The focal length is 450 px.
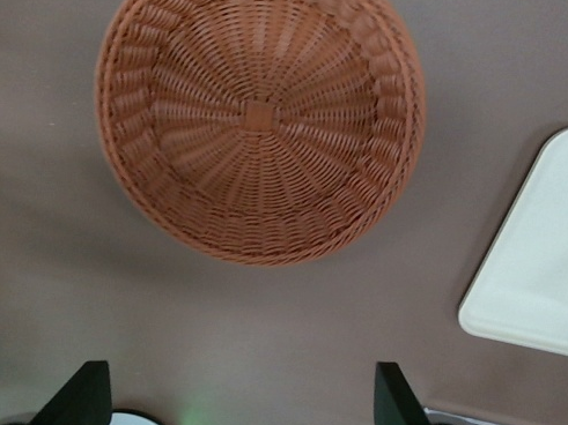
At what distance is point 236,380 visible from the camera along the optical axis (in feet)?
2.035

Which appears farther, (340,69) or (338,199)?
(338,199)

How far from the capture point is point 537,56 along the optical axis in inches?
16.31

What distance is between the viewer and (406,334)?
565 millimetres

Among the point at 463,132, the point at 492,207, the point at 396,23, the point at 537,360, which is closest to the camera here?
the point at 396,23

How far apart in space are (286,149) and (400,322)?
26.7 centimetres

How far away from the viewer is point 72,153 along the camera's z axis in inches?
19.07

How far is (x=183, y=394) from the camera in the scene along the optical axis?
639 millimetres

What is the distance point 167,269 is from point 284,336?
0.569 feet

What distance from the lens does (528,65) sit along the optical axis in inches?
16.47

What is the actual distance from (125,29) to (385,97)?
0.233 m

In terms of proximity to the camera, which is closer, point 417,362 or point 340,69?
point 340,69

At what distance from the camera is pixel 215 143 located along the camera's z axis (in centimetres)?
45.9

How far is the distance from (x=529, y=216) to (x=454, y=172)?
3.90 inches

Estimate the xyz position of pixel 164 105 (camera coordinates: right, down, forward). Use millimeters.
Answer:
(-118, -106, 444)

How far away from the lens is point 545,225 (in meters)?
0.486

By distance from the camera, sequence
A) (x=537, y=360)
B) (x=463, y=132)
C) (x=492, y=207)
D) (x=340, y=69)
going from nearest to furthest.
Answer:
(x=340, y=69) < (x=463, y=132) < (x=492, y=207) < (x=537, y=360)

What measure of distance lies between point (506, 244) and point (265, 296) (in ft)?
0.930

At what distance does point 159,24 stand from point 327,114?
17.4 centimetres

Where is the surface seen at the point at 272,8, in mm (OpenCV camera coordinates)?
(-10, -181, 400)

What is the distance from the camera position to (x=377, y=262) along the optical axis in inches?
20.51

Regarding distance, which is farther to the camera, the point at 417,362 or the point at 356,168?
the point at 417,362

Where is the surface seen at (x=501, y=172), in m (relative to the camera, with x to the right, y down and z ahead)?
(0.224, -0.041, 0.465)
